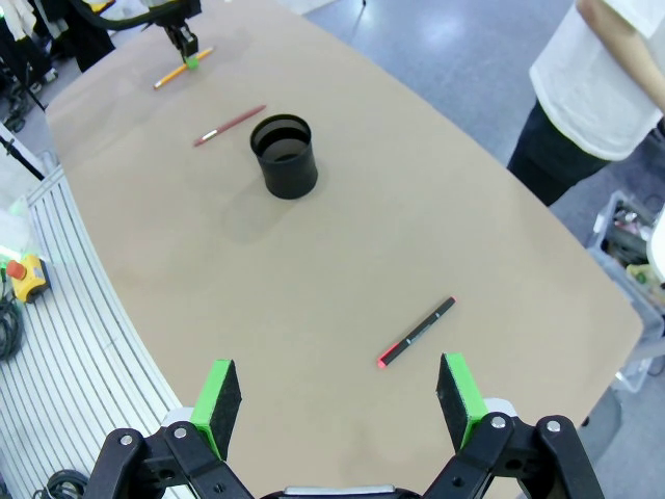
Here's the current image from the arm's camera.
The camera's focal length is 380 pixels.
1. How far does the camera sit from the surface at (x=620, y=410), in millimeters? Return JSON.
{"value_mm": 1172}
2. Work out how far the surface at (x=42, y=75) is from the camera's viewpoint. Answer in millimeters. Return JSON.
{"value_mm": 2031}
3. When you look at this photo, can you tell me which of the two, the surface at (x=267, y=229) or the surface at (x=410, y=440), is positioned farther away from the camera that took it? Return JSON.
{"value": "surface at (x=267, y=229)"}
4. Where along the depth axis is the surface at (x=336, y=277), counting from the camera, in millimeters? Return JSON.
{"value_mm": 513}
